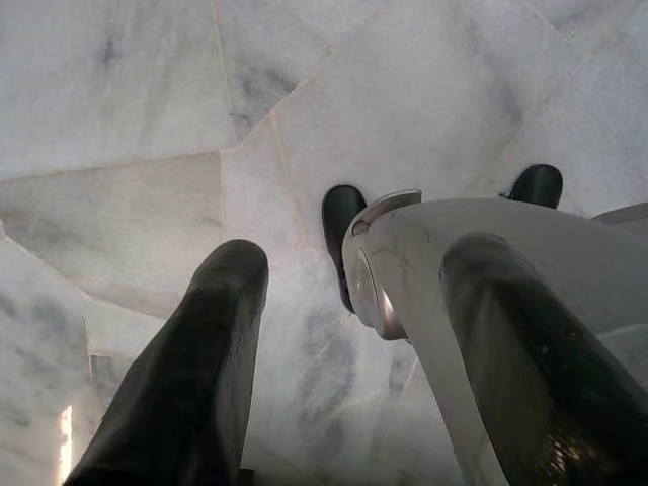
**the camera and pixel (305,100) less than 100 centimeters apart? Return a boolean.**
true

**the camera and pixel (302,371) less than 40 centimeters apart? Return a boolean.**
false

**the camera and pixel (285,247) less than 150 centimeters apart? Return a boolean.**
true

**the camera and pixel (293,347) less than 100 centimeters apart? Return a boolean.**
true

**the camera and pixel (88,62) less than 39 centimeters apart? Return a boolean.**
false

**the camera and pixel (363,189) less than 36 centimeters apart? Return a boolean.**
false

**Roughly how far is pixel (332,270) from pixel (302,371) in the actual scene (centimetres)? Just the number.**
17.3

